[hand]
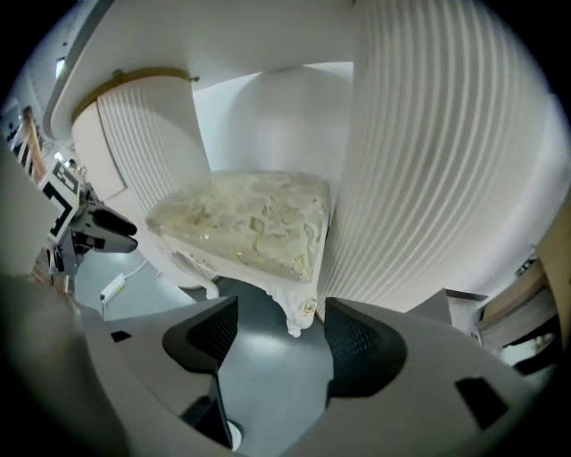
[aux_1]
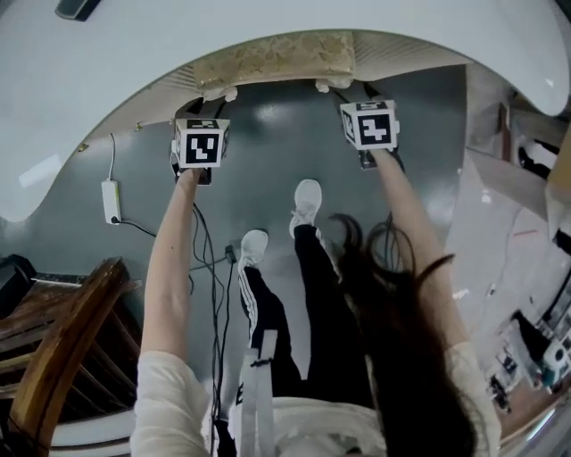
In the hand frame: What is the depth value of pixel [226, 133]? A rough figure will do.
407 mm

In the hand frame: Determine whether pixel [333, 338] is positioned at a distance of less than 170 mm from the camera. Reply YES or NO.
YES

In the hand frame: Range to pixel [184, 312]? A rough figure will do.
56 mm

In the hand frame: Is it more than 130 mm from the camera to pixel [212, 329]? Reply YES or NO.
NO

